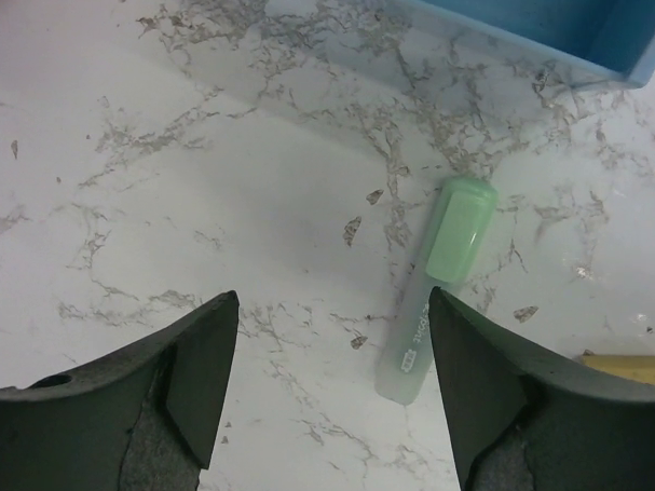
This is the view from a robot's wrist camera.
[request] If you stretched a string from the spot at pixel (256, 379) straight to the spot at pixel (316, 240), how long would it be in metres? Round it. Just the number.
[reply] 0.10
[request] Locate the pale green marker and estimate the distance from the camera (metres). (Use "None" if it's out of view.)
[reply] (456, 235), 0.18 m
